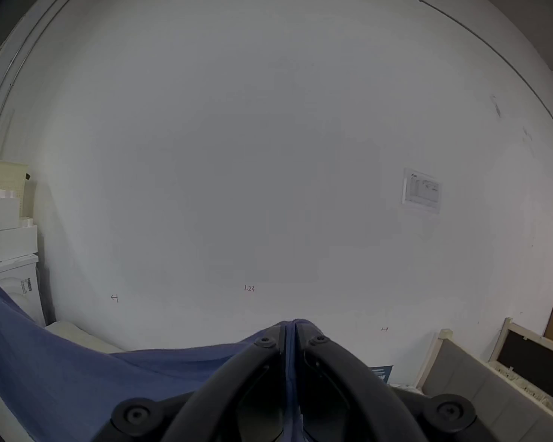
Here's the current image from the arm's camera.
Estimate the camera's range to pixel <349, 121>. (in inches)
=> Around 31.0 inches.
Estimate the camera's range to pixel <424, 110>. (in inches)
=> Around 31.1 inches.
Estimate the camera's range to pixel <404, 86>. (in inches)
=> Around 31.0 inches.
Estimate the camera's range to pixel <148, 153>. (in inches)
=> Around 30.5 inches.
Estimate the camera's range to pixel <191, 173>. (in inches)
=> Around 30.7 inches.
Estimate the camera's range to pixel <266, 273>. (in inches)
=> Around 31.0 inches.
